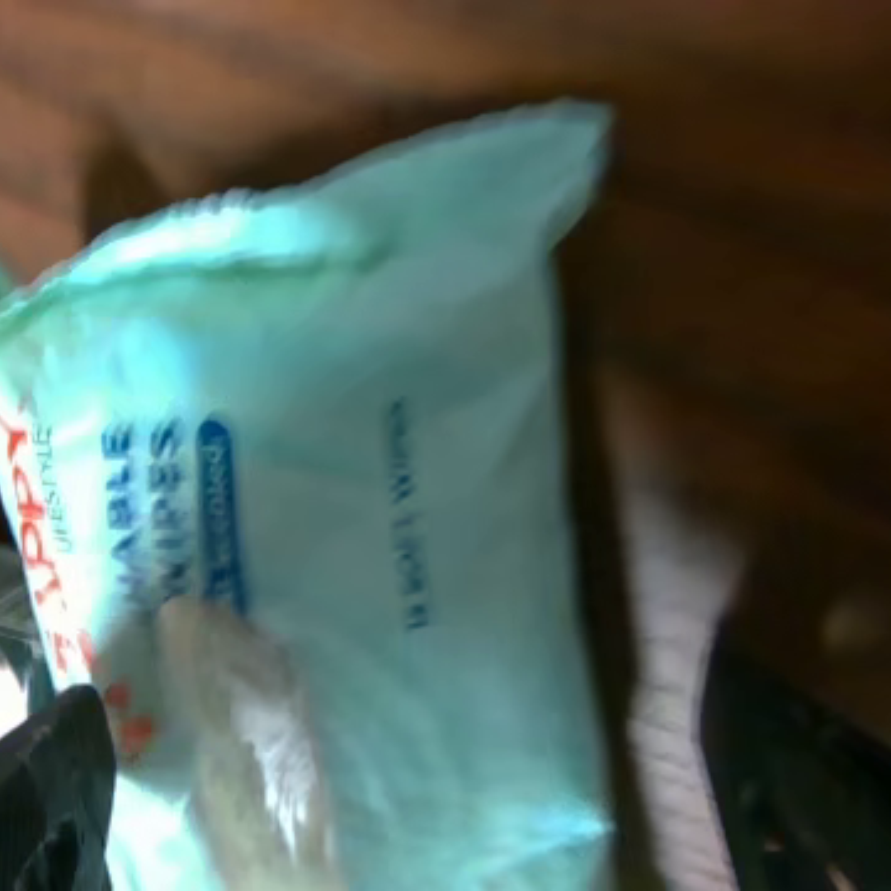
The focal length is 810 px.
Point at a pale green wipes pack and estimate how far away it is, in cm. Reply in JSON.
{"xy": [342, 446], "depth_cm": 7.5}
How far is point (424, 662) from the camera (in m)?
0.079
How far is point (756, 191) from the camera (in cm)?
8.0
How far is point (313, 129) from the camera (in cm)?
9.6
